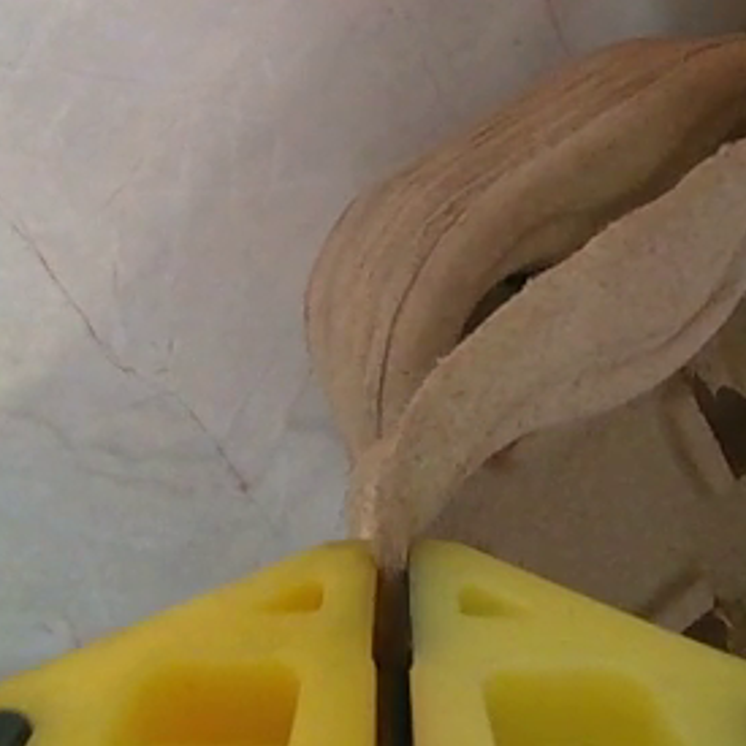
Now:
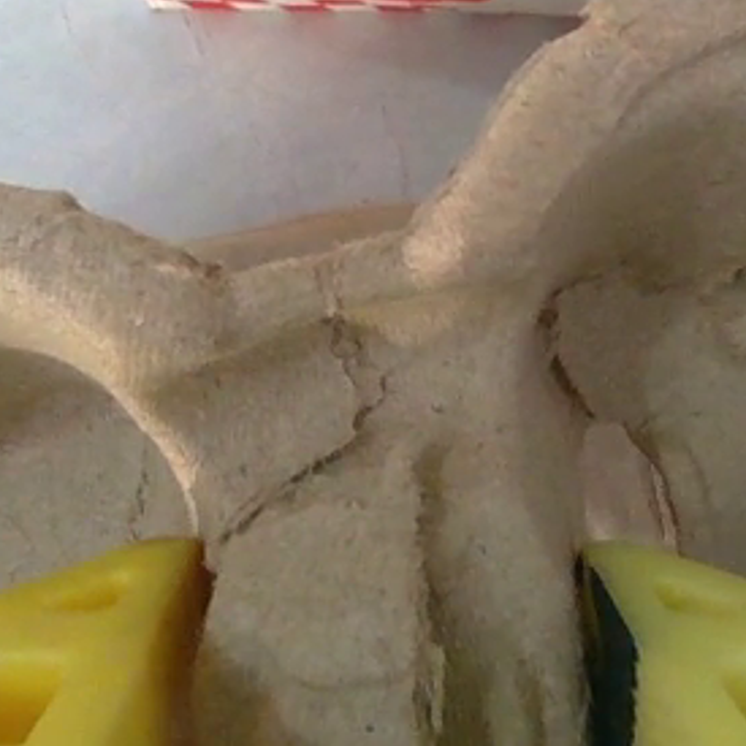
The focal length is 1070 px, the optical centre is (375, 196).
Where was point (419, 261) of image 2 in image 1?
moved
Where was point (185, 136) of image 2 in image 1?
[312, 28]
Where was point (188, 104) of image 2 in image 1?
out of view
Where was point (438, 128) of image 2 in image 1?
out of view
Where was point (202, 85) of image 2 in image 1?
out of view
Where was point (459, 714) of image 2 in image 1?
out of view
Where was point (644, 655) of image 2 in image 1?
on the gripper
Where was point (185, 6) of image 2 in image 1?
out of view
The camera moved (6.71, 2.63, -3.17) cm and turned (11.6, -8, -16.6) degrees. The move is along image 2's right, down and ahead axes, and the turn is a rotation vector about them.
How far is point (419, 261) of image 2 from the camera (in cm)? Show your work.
In image 1: it moved, so can't triangulate
Depth: about 7.8 cm
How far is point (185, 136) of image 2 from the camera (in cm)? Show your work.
In image 1: (312, 28)
Lens distortion: small
Without the rotation = (312, 28) rotated by (-11.6, 8, 16.6) degrees = (479, 254)
Parallax in x = 479 - 185 = 294 px
Pixels from centre = 479 - 375 = 104 px
Depth = (focal length * move right - pixels from centre * move ahead) / parallax = (1070 * 6.71 - 104 * (-3.17)) / 294 = (7179.7 - (-329.68)) / 294 = 7509.38 / 294 = 25.5 cm
